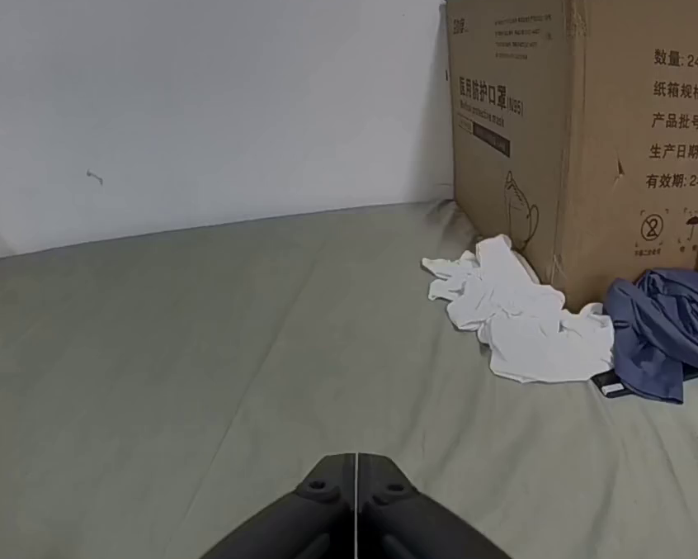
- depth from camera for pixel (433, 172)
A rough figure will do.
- 1.15 metres.
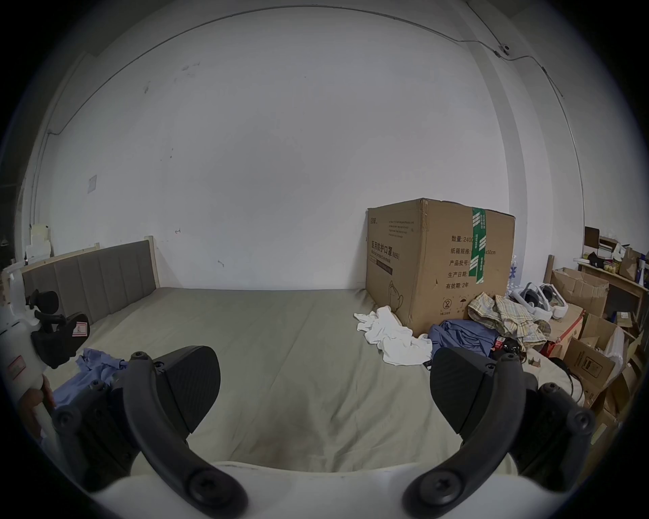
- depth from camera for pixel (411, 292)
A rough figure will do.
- 0.60 metres.
